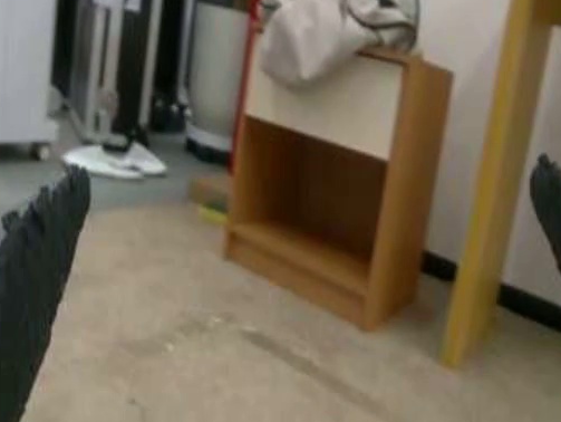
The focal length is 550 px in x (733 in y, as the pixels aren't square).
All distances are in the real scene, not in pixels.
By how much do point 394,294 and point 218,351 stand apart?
48.9 cm

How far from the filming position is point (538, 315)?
1456 mm

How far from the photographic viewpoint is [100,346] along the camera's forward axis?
893mm

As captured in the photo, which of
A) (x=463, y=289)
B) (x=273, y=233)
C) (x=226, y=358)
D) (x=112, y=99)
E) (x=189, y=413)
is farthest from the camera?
(x=112, y=99)

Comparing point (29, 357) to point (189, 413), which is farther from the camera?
point (189, 413)

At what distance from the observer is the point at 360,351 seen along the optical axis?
1086 millimetres

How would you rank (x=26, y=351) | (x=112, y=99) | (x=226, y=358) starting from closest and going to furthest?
(x=26, y=351)
(x=226, y=358)
(x=112, y=99)

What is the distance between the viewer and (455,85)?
1560 mm

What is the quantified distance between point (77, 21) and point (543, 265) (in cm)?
184.7

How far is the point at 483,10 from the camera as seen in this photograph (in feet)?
4.967

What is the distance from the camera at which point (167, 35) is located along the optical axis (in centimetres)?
244.9

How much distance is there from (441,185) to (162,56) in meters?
1.408

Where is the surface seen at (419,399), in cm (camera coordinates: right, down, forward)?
(24.7, 25.0, 97.7)

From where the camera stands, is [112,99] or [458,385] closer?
[458,385]

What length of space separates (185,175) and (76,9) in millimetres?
748

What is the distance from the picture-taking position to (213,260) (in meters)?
1.336

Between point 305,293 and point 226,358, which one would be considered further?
point 305,293

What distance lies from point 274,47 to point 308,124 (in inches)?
5.81

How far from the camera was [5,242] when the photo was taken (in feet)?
0.293

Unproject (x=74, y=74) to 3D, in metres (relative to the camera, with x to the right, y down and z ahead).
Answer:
(-0.866, -0.430, 2.237)

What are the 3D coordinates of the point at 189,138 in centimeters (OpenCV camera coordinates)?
(-40.6, -23.9, 237.9)

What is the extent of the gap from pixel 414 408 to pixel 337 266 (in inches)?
14.62

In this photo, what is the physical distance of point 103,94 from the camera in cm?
206.2
